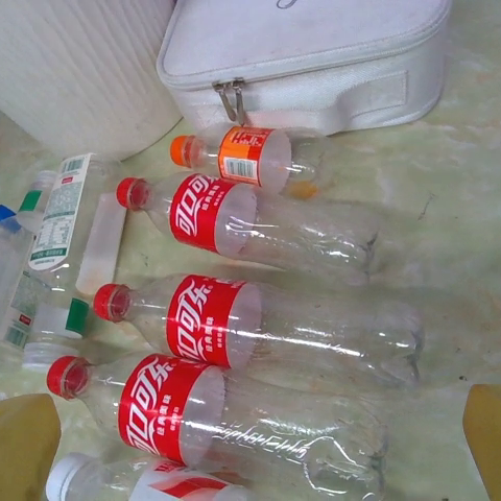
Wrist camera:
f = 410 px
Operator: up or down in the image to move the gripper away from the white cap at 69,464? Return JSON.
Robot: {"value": "up"}
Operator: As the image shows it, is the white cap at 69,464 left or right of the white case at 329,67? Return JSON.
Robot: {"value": "left"}
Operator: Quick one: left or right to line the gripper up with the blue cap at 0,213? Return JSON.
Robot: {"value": "left"}
